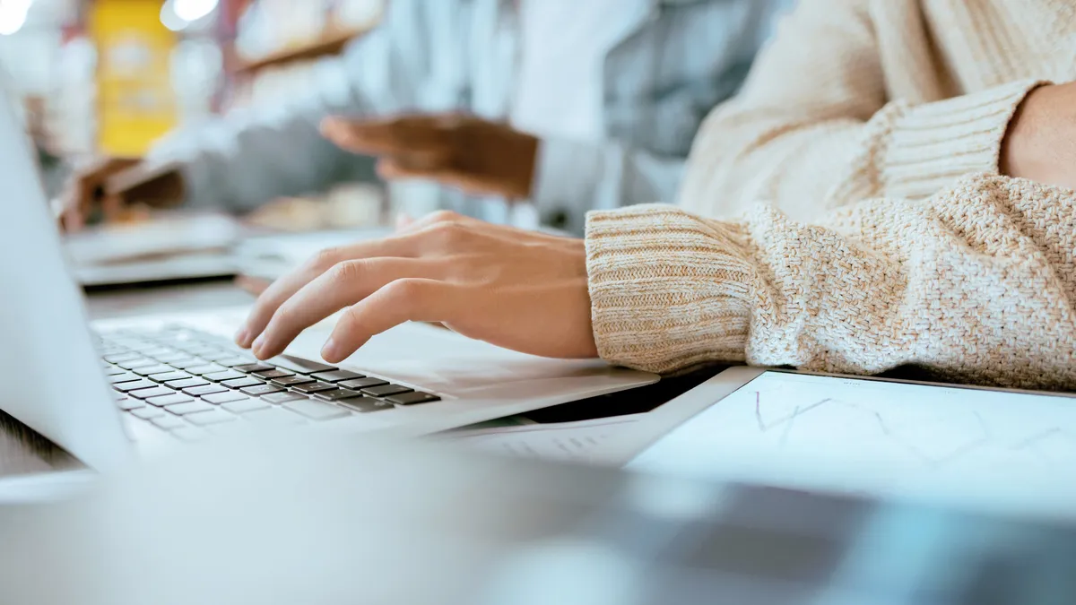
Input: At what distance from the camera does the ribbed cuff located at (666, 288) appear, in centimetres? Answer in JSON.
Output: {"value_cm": 51}
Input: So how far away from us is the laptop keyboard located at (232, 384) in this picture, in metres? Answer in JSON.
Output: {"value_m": 0.48}
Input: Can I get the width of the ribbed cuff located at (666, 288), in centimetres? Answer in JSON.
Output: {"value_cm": 9}
